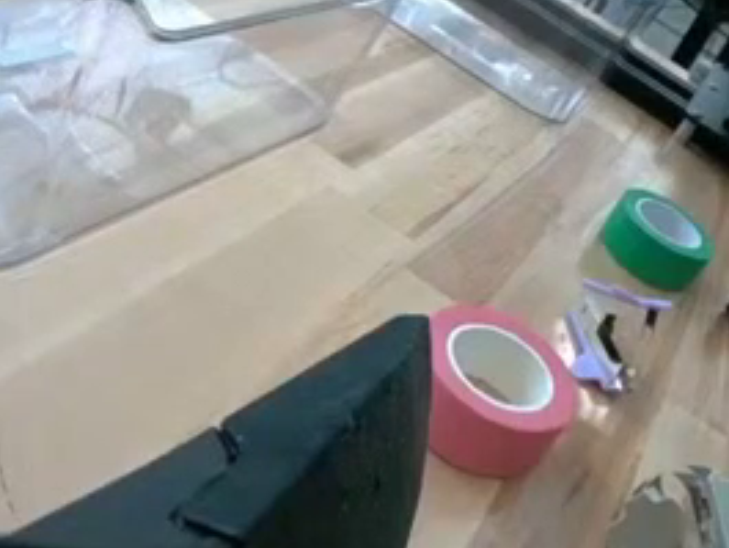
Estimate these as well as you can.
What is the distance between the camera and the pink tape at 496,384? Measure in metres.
0.328 m
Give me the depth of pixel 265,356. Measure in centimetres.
32.4 cm
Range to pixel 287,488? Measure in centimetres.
6.9 cm
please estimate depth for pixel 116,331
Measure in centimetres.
31.0 cm
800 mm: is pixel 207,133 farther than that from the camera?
nope
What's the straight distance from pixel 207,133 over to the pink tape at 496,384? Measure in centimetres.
17.8 cm
